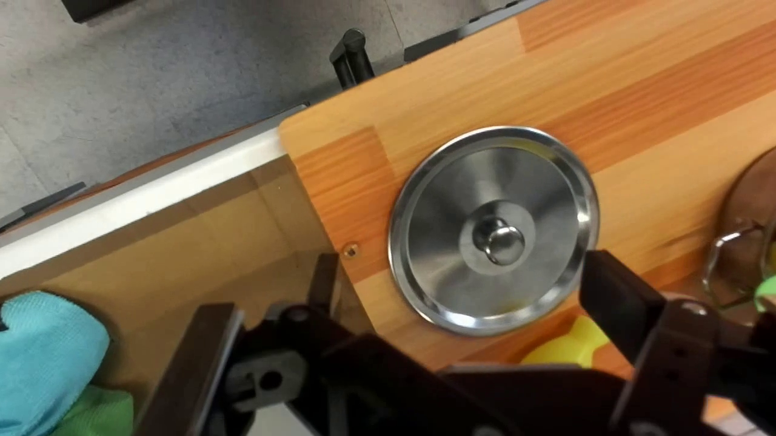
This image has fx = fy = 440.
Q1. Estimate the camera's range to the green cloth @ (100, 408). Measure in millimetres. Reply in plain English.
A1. The estimated depth of the green cloth @ (100, 408) from the camera is 268 mm.

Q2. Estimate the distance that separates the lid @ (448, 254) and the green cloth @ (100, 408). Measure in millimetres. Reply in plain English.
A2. The lid and the green cloth @ (100, 408) are 233 mm apart.

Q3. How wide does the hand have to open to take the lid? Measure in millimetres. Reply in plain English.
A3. The breadth of the lid is about 101 mm.

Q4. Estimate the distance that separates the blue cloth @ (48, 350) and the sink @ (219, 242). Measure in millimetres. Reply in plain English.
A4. The distance of the blue cloth @ (48, 350) from the sink is about 107 mm.

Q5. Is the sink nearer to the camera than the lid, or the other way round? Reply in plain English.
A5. The lid and the sink differ in depth, and the closer of them is the lid.

